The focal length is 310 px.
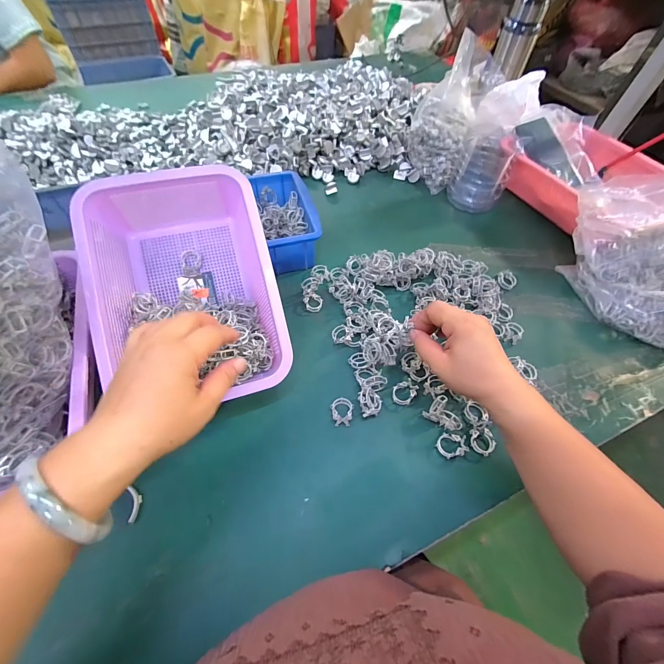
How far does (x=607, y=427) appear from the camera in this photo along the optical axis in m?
0.38

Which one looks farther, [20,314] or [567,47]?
[567,47]

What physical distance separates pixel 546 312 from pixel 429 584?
15.73 inches

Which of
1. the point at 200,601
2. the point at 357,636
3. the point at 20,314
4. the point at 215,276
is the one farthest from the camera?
the point at 215,276

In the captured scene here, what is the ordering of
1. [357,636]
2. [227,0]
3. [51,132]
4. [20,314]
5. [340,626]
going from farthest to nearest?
[227,0] > [51,132] > [20,314] > [340,626] > [357,636]

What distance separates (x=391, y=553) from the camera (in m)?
0.30

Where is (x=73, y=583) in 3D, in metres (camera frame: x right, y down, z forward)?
(-0.226, 0.220, 0.274)

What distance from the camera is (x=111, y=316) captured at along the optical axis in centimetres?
34.5

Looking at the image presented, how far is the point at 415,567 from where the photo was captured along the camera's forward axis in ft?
1.28

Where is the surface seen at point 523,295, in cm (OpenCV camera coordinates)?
(30.6, -5.8, 50.0)

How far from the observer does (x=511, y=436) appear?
286 millimetres

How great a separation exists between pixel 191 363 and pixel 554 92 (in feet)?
7.39

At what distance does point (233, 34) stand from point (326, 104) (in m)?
1.68

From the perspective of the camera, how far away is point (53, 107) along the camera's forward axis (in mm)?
728

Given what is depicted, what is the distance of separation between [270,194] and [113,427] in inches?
18.12

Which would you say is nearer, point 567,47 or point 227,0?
point 567,47

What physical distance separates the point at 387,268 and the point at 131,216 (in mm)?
350

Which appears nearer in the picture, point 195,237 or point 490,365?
point 490,365

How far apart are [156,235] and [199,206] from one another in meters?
0.07

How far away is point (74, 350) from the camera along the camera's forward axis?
1.058ft

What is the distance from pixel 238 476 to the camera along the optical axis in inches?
13.32

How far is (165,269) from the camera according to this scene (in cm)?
41.4

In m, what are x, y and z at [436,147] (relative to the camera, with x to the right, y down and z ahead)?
(0.202, -0.357, 0.607)
